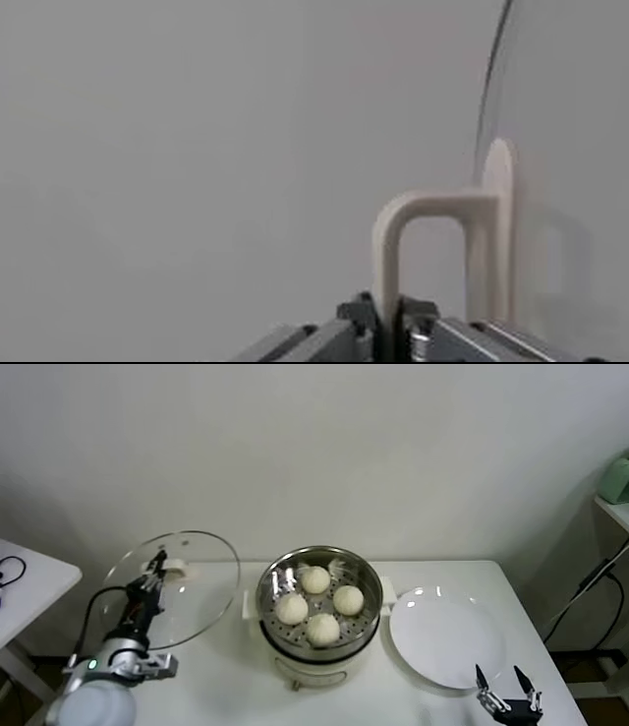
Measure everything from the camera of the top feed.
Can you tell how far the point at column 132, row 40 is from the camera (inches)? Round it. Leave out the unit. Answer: 23
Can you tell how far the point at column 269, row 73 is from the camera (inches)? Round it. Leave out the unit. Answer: 22
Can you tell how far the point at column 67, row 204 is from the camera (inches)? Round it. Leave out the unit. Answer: 24
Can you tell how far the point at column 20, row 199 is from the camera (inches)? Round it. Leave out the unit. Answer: 24
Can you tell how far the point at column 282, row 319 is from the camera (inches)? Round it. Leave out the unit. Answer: 23
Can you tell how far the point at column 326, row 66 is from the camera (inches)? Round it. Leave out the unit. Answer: 22
